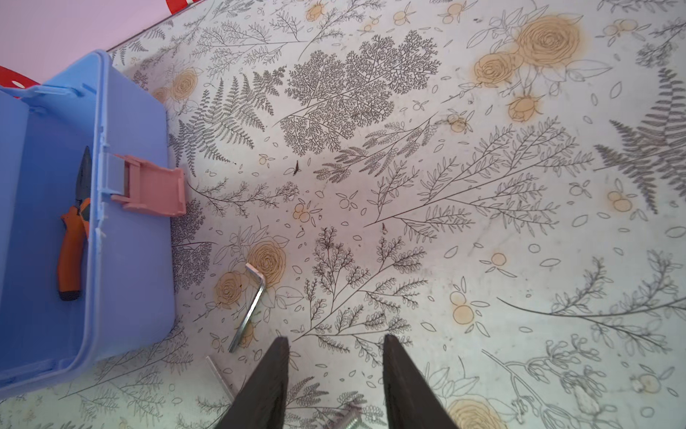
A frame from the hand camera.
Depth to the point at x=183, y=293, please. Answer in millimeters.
233 mm
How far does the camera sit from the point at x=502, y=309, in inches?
6.5 in
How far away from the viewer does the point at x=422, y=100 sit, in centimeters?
21.0 cm
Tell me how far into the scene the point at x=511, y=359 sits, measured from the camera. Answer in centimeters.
15.9 cm
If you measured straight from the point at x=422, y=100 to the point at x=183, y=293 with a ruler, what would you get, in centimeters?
27.2 cm
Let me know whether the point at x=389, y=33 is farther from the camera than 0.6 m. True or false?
false
